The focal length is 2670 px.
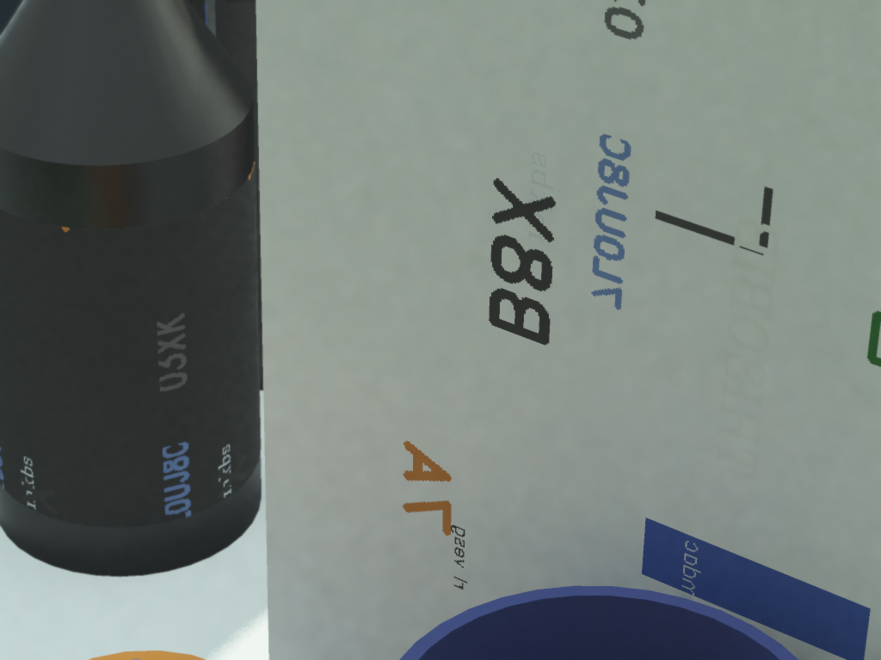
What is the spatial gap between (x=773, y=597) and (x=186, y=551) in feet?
0.650

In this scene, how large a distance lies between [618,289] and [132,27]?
158 millimetres

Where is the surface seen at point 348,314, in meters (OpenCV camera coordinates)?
(-0.019, -0.003, 0.543)

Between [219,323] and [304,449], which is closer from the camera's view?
[304,449]

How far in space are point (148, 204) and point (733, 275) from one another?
6.87 inches

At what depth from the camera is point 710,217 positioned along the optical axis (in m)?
0.478

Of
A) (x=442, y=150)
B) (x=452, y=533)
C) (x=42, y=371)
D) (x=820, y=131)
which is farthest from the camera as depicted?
(x=42, y=371)

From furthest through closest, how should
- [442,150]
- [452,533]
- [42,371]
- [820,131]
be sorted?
[42,371]
[452,533]
[442,150]
[820,131]

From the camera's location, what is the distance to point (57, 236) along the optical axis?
61.0 centimetres

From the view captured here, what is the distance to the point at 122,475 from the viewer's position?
64.3cm

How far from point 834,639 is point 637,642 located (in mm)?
37

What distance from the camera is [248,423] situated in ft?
2.171

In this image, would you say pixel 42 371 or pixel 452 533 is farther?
pixel 42 371

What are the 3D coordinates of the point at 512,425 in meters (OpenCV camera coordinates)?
(0.014, 0.019, 0.529)

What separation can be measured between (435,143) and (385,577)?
0.355 ft

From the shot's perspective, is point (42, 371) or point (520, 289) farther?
point (42, 371)

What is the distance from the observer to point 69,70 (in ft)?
1.968

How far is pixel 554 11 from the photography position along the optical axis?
0.478 m

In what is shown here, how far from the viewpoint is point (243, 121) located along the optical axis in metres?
0.620

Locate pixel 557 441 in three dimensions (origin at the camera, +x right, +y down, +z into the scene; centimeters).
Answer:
(2.3, 2.2, 52.3)

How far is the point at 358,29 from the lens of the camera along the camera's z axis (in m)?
0.508

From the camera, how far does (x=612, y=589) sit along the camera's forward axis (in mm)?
500

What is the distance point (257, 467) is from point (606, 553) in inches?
6.62
